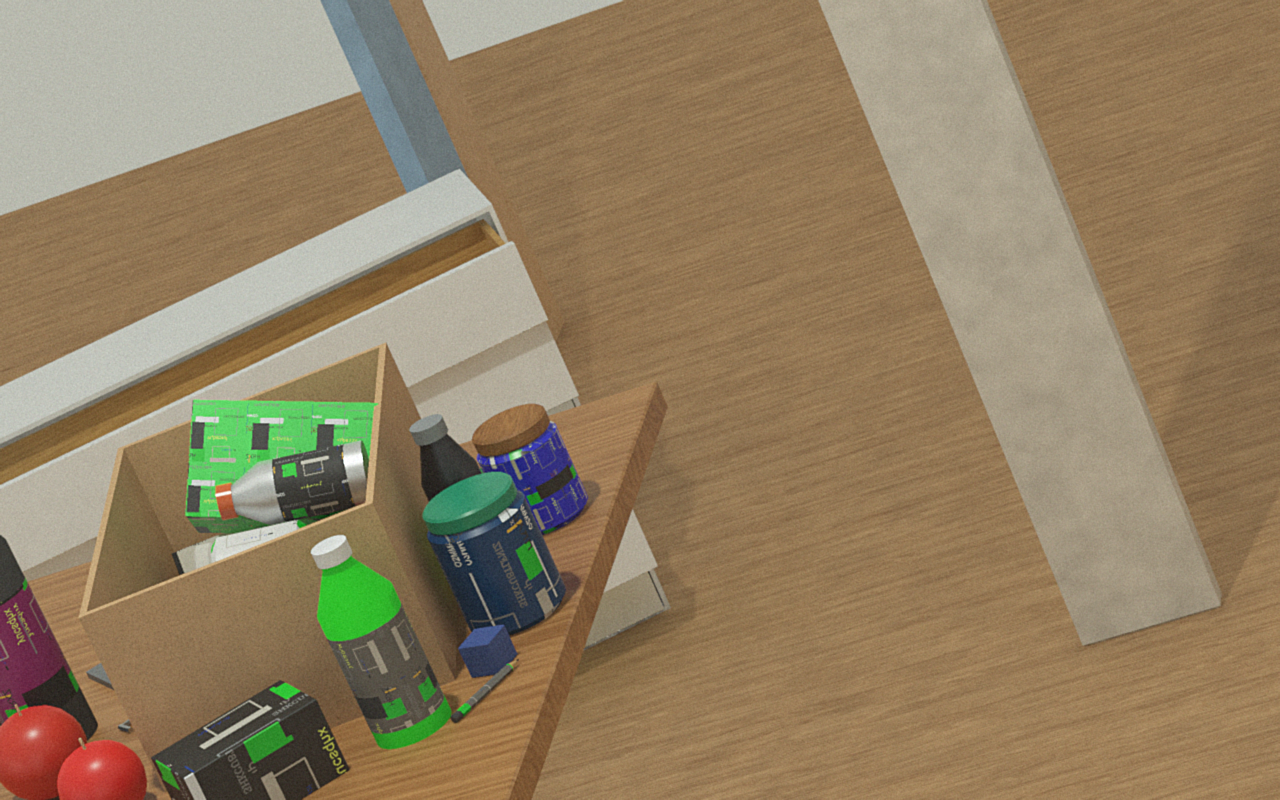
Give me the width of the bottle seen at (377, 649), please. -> about 0.2 feet
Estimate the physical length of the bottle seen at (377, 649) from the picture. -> about 0.6 feet
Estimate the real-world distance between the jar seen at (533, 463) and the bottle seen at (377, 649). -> about 1.2 feet
